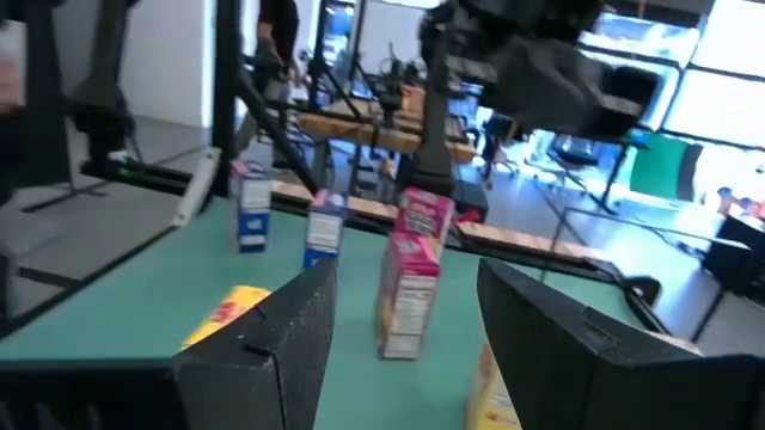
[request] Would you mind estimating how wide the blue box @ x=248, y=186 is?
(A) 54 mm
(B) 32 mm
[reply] (A) 54 mm
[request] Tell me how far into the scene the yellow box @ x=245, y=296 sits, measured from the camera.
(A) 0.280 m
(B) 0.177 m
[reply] (A) 0.280 m
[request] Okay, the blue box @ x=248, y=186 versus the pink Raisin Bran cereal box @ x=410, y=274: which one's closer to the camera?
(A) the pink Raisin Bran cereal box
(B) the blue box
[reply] (A) the pink Raisin Bran cereal box
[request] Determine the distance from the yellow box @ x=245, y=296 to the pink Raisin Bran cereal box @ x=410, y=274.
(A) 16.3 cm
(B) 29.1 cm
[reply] (A) 16.3 cm
